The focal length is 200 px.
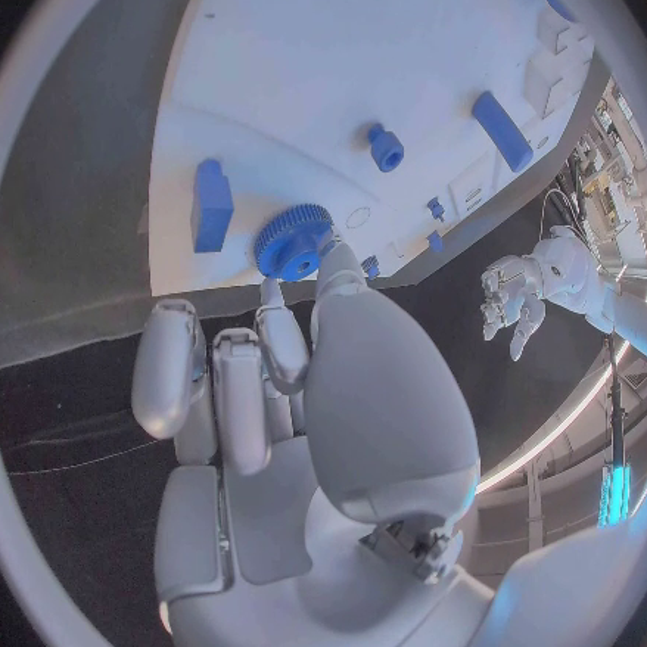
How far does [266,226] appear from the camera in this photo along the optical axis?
10.6 cm

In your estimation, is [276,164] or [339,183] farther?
[339,183]

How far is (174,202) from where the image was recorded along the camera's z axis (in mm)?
66

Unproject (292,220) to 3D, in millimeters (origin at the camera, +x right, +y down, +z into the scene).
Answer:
(-17, -45, 102)

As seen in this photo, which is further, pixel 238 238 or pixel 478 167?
pixel 478 167

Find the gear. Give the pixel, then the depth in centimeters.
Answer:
[291,238], 10.8 centimeters

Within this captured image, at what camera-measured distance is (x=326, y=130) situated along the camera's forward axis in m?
0.06

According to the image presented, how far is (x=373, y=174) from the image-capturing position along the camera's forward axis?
0.10m

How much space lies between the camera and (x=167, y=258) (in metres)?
0.09

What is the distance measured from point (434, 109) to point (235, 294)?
0.594ft

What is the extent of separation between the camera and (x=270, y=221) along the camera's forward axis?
10.7cm

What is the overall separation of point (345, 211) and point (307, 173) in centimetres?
5.2

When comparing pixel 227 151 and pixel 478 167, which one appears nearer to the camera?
pixel 227 151

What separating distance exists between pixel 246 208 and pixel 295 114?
0.05 metres

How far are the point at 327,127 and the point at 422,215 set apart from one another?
18.5cm

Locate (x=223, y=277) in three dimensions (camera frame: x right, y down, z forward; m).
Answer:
(-0.074, -0.027, 0.135)

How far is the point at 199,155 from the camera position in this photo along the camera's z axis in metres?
0.06

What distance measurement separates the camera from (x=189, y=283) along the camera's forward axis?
0.390 ft
